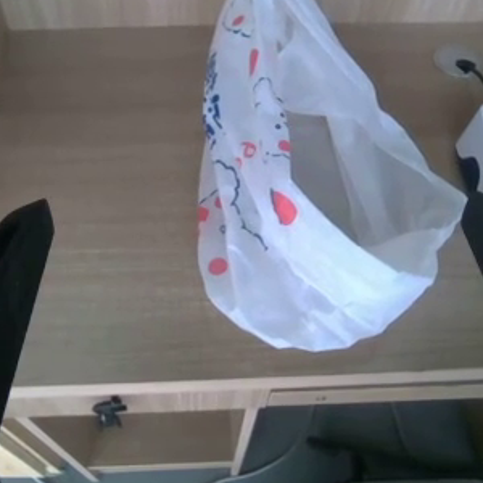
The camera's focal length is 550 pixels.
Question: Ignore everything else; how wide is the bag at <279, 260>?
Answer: The bag at <279, 260> is approximately 26.5 centimeters in width.

